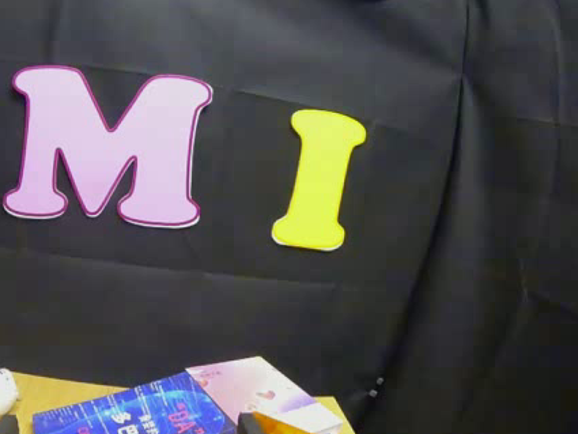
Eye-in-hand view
The scene depth at the spot at (313,231) is 36 in.
The spot at (214,113) is at a depth of 31 in.
The scene depth at the spot at (93,388) is 27 in.
